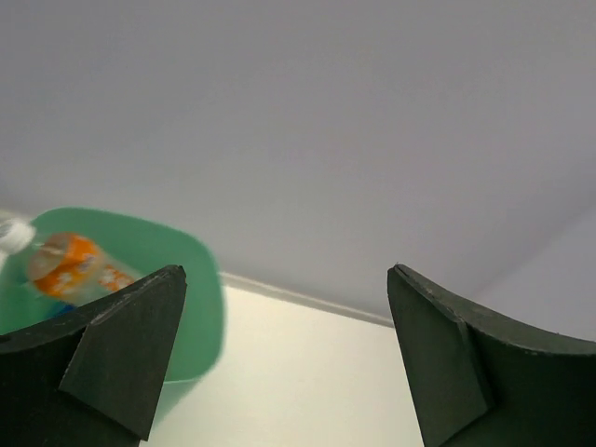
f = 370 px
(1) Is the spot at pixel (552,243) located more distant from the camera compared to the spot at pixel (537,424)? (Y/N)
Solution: Y
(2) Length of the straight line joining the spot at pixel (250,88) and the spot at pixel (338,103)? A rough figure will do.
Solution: 14 cm
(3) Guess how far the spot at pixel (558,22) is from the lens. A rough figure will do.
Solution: 53 cm
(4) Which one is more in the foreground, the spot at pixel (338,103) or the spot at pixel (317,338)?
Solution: the spot at pixel (338,103)
